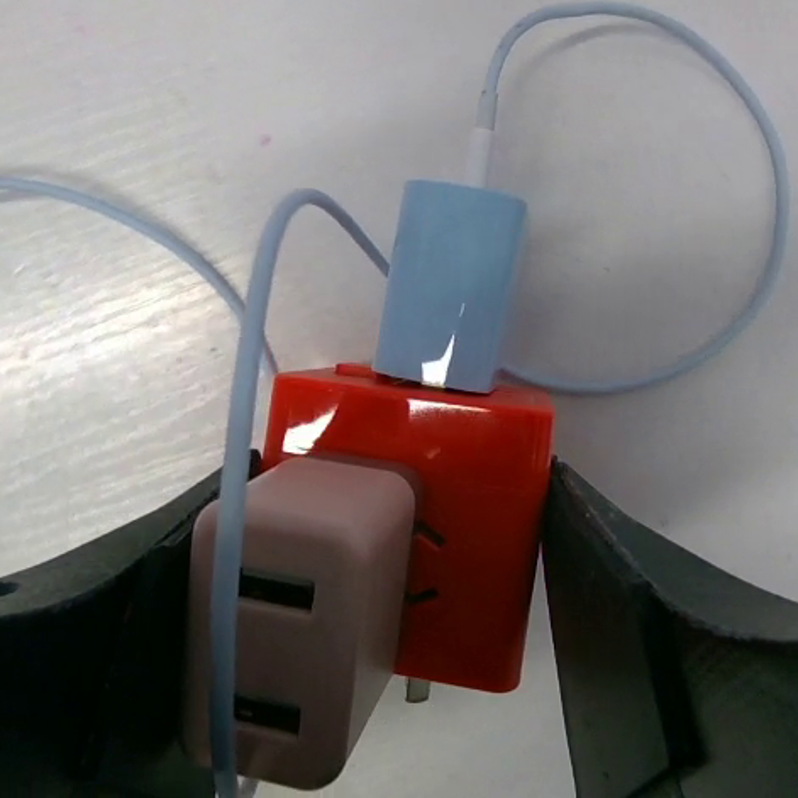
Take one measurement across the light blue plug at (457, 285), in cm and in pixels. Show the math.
True size: about 2.6 cm
Edge pixels: (388, 274), (510, 295)
Size in pixels = sqrt((510 - 388)^2 + (295 - 274)^2) = 124 px
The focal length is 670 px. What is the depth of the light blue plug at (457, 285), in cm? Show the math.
Depth = focal length * true size / size in pixels = 670 * 2.6 / 124 = 14.0 cm
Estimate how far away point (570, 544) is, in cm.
11.6
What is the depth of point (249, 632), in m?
0.095
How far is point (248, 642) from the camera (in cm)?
9.5
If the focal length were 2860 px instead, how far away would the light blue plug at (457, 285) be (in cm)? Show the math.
Depth = focal length * true size / size in pixels = 2860 * 2.6 / 124 = 60.0 cm
